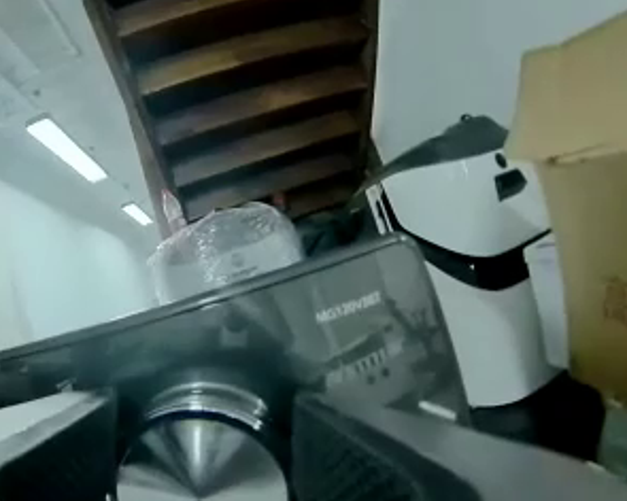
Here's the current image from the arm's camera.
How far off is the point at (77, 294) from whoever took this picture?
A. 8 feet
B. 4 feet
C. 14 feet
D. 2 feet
A
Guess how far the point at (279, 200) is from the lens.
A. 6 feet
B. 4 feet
A
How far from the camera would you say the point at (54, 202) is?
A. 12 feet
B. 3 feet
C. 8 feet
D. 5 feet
C
